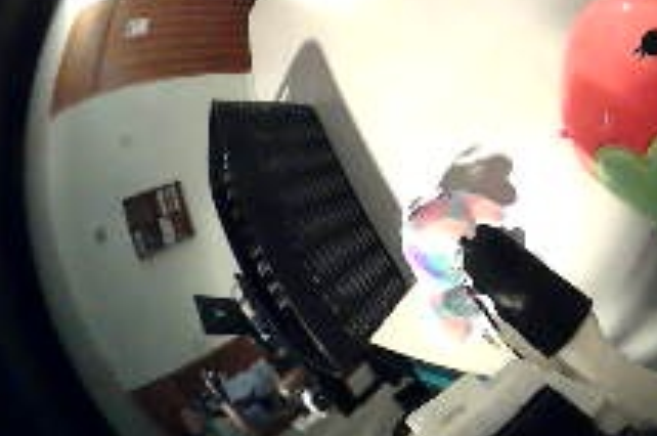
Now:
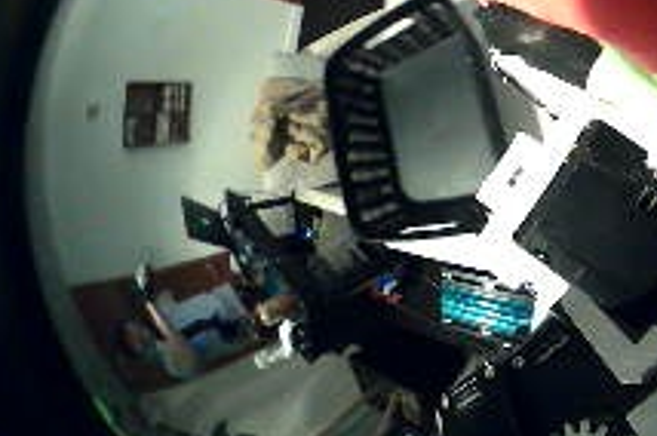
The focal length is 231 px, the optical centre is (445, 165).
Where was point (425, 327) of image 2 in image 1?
hidden
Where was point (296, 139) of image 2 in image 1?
hidden
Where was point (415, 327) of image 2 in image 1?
hidden
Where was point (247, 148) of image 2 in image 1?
hidden
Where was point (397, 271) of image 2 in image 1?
hidden
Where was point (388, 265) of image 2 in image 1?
hidden
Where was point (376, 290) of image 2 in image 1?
hidden
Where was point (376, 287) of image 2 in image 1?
hidden
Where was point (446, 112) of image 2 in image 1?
hidden
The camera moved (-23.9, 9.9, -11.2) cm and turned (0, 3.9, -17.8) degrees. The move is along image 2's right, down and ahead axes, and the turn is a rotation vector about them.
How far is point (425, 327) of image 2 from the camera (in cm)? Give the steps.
Same point in image 1: hidden, so can't triangulate
Depth ≈ 138.9 cm
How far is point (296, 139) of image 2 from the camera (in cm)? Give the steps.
Same point in image 1: hidden, so can't triangulate
Depth ≈ 88.7 cm
